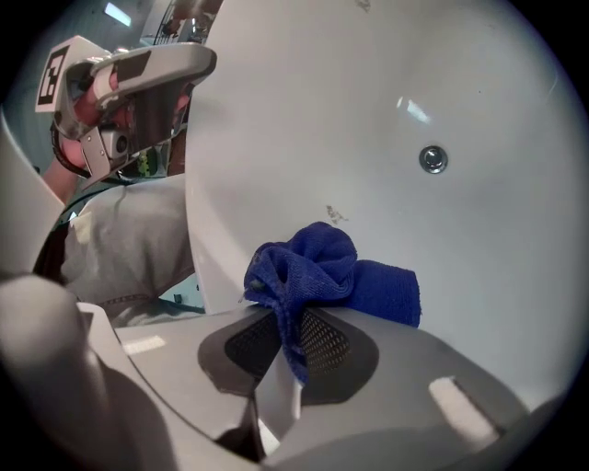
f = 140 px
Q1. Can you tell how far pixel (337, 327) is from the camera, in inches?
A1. ~2.5 in

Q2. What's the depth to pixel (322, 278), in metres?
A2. ~0.092 m

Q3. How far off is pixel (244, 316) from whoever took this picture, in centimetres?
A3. ~7.4 cm

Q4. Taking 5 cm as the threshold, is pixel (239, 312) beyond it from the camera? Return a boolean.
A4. True

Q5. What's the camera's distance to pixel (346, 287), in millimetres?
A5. ~95 mm

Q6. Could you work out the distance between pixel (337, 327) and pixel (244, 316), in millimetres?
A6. ~52 mm

